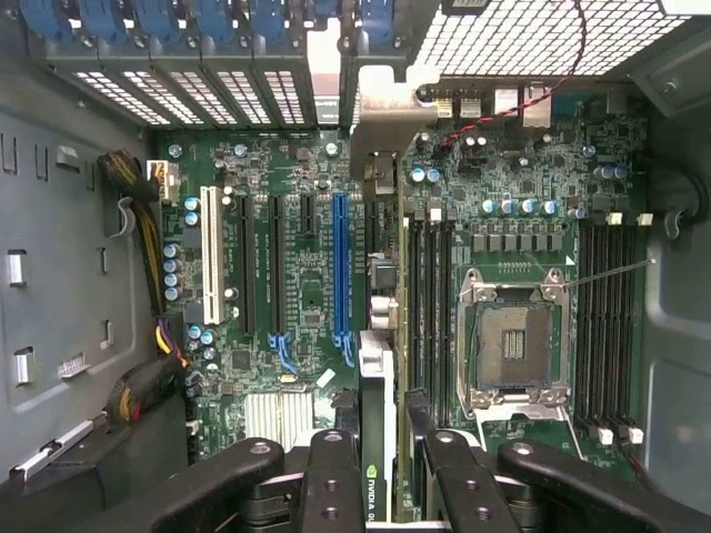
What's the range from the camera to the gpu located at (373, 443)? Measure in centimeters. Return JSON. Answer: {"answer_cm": 13.5}
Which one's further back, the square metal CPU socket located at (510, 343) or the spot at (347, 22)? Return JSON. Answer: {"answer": "square metal CPU socket located at (510, 343)"}
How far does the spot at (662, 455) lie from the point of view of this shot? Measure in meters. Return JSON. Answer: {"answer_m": 0.285}
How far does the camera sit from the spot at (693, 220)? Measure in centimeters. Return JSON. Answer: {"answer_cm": 25.9}
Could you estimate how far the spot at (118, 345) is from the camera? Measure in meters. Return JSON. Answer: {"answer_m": 0.242}
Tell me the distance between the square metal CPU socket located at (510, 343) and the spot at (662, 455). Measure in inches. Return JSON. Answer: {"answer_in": 4.8}
